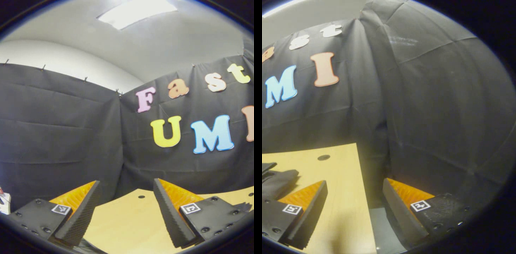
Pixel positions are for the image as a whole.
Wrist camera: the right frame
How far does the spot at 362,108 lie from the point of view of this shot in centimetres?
Around 64.9 centimeters.
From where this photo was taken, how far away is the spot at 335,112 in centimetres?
Looks like 61.7 centimeters.
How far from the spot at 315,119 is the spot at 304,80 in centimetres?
Around 30.6 centimeters.
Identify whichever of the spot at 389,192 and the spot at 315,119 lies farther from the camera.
The spot at 315,119 is further.
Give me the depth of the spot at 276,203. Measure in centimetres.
3.3 centimeters from the camera.
